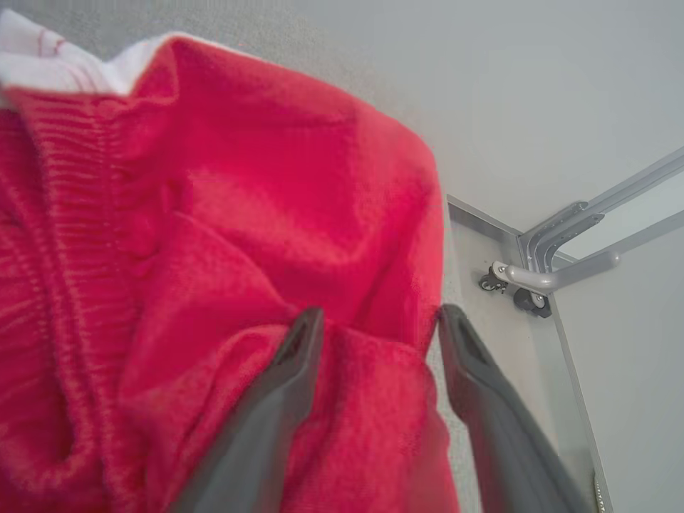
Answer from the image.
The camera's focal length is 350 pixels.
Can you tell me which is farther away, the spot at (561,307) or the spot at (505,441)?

That's the spot at (561,307).

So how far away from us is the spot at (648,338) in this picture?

57.3 centimeters from the camera.

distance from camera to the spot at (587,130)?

Its depth is about 61.4 centimeters.

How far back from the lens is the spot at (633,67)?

I'd say 51.4 centimeters.

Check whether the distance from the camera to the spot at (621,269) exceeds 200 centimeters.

no

